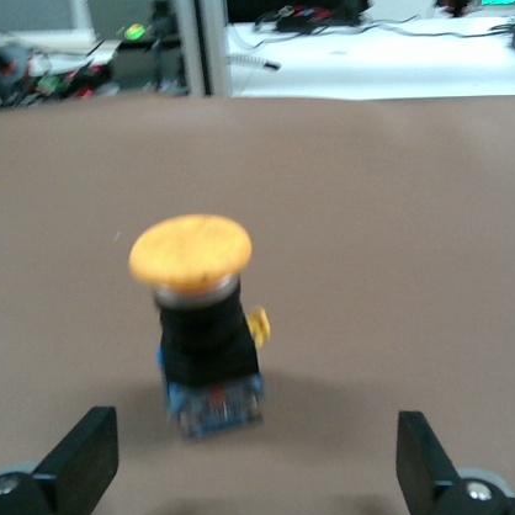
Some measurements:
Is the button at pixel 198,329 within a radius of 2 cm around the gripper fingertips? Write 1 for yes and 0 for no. 0
